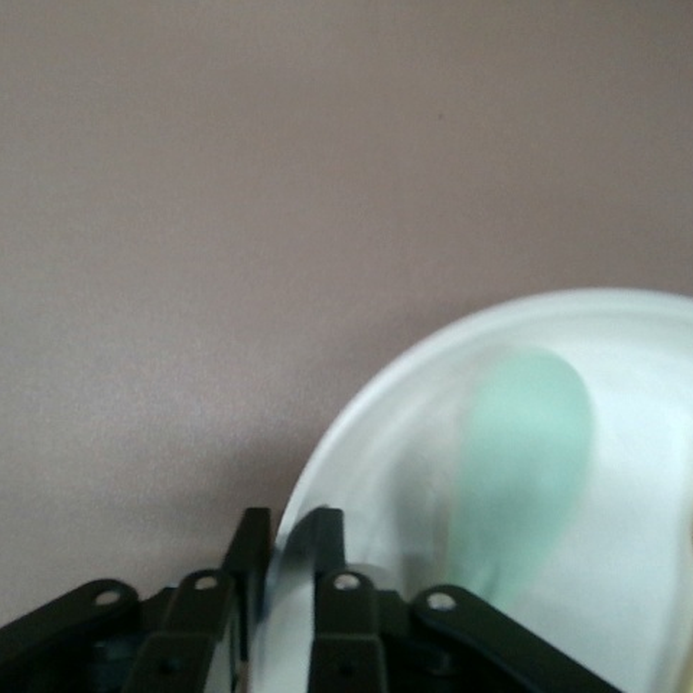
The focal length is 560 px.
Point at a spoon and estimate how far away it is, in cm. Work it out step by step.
Position in the image: (521, 472)
Endpoints: (459, 468), (582, 489)
Span in the image = √((582 - 459)² + (489 - 468)²) = 125 px
Physical span ≈ 3.6 cm
Depth = focal length × physical span / span in the image = 560 × 3.6 / 125 = 16.1 cm
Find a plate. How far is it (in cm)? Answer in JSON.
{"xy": [676, 368], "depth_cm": 15.9}
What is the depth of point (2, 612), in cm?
16.6
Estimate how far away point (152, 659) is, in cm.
8.7
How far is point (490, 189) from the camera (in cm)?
19.3
